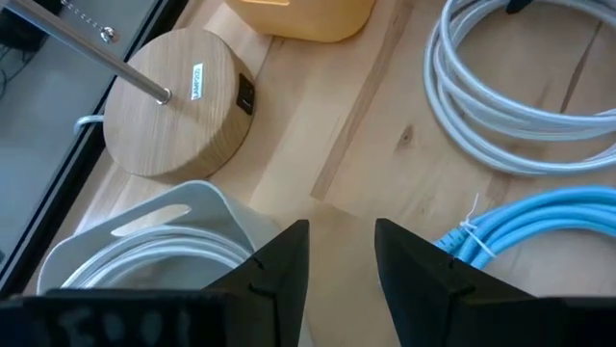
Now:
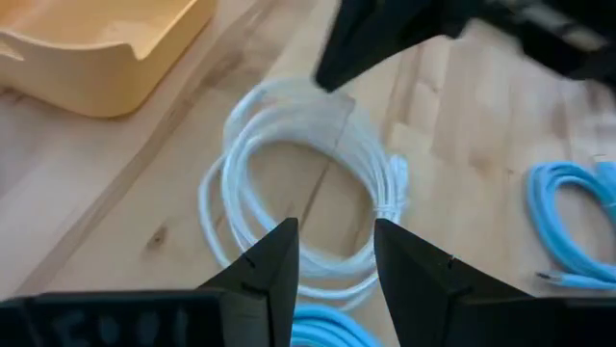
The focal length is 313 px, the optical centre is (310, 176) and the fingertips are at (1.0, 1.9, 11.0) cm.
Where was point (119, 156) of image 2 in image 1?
[360, 71]
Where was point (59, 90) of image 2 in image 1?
[308, 24]
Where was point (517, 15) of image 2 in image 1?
out of view
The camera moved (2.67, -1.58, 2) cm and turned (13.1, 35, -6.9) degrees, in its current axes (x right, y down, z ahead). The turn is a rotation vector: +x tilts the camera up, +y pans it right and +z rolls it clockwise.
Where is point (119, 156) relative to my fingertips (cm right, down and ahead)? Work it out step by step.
Same point in image 1: (360, 71)
Lens distortion: small
Without the rotation = (360, 71) rotated by (-13.1, -35, 6.9) degrees = (169, 137)
Disparity in x = 169 - 119 = 50 px
Pixels from centre = 169 - 310 = -141 px
Depth = (focal length * move right - pixels from centre * move ahead) / disparity = (313 * 2.67 - (-141) * 2) / 50 = (835.71 - (-282)) / 50 = 1117.71 / 50 = 22.4 cm
Right of the camera = (x - centre x) * depth / focal length = (119 - 310) * 22.4 / 313 = -13.7 cm
Down from the camera = (y - centre y) * depth / focal length = (156 - 176) * 22.4 / 313 = -1.4 cm
Offset = (right, down, depth) - fingertips = (-13.7, -1.4, 22.4) - (1.0, 1.9, 11.0) = (-14.7, -3.3, 11.4) cm
Between the fingers? no
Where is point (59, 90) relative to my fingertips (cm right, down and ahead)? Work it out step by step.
Same point in image 1: (308, 24)
Lens distortion: too large to triangulate
Depth by eye: about 19.5 cm
Right of the camera: about -15.9 cm
Down from the camera: about -5.5 cm
Offset = (right, down, depth) - fingertips = (-15.9, -5.5, 19.5) - (1.0, 1.9, 11.0) = (-16.9, -7.4, 8.5) cm
Between the fingers? no
